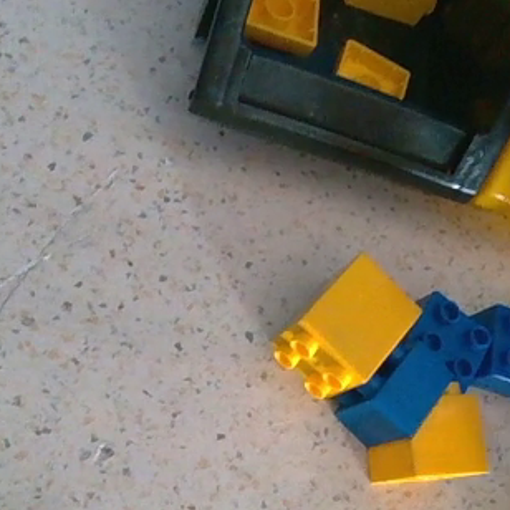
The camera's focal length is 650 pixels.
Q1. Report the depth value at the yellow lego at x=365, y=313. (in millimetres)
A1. around 227 millimetres

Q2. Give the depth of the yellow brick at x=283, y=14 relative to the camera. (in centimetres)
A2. around 25.8 centimetres

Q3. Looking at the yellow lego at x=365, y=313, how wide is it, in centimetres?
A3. around 3.1 centimetres

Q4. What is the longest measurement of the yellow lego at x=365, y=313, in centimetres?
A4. around 4.7 centimetres

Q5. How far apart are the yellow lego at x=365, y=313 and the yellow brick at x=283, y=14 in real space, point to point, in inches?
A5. around 5.1 inches

